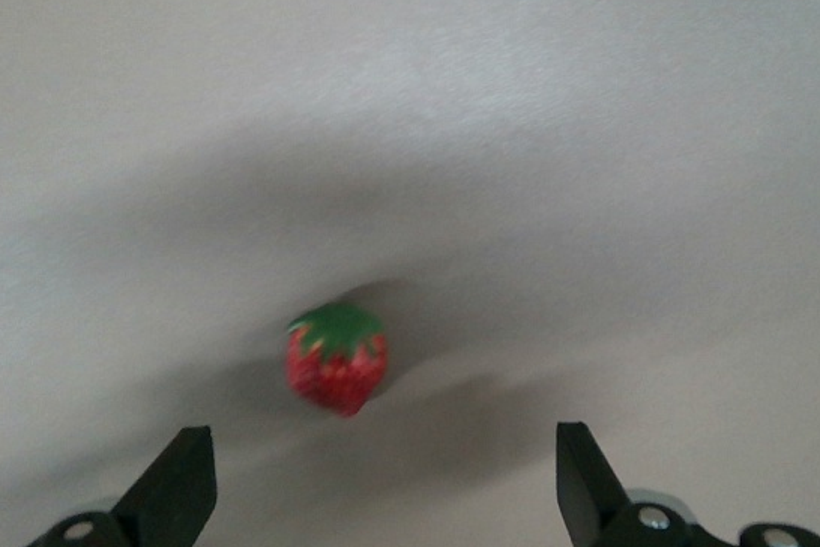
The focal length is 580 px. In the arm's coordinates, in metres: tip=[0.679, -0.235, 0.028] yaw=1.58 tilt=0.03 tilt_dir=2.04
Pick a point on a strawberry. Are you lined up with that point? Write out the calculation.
Strawberry: at (338, 358)
Where the gripper would land: (388, 391)
Error right in the picture: about -0.014 m
Error up in the picture: about 0.019 m
Picture right, in the arm's axes = (cos(yaw), sin(yaw)) = (cos(1.58), sin(1.58)) = (-0.009, 1.000)
Picture up, in the arm's axes = (-sin(yaw), cos(yaw)) = (-1.000, -0.009)
Move = error right * picture right + error up * picture up = -0.014 * (-0.009, 1.000) + 0.019 * (-1.000, -0.009) = (-0.019, -0.014) m
Target = tip + move = (0.679, -0.235) + (-0.019, -0.014) = (0.660, -0.249) m
Length of the move = sqrt((-0.019)^2 + (-0.014)^2) = 0.024 m
Lined up (within 0.02 m)? 0.024 >= 0.02, so no
